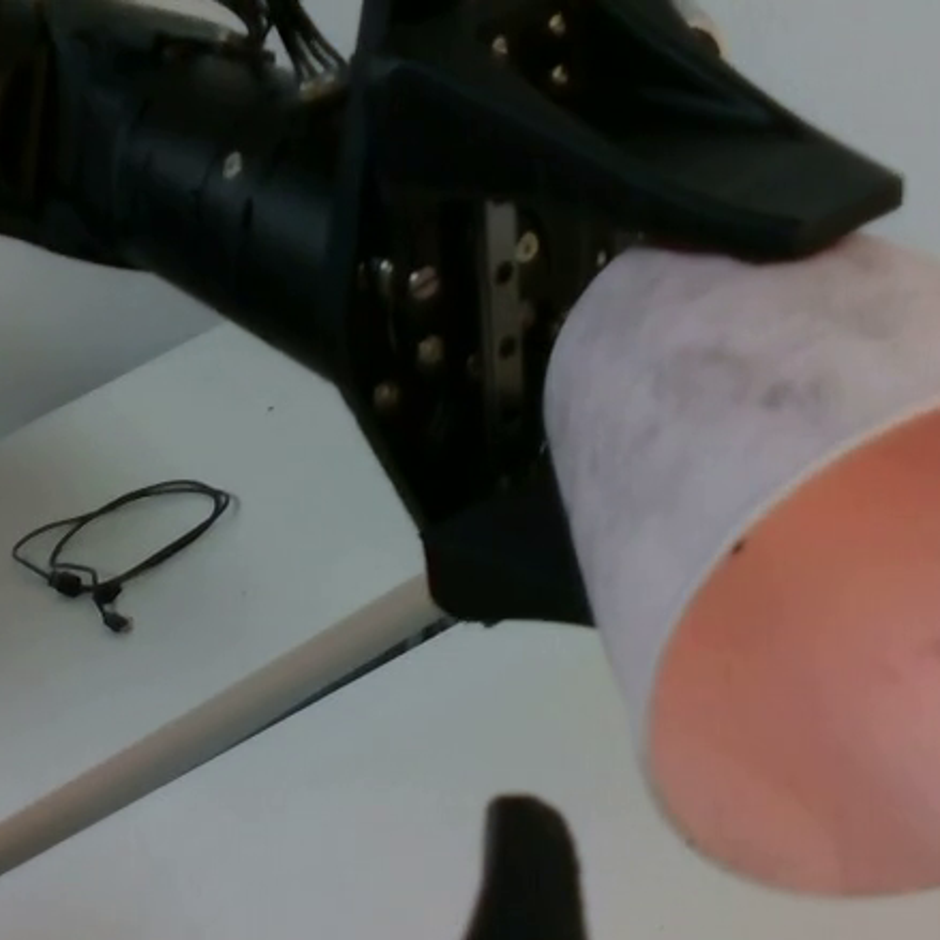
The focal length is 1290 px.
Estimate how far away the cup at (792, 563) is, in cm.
16.3
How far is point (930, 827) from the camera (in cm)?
17.0
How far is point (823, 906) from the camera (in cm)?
42.7
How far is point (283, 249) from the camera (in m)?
0.244
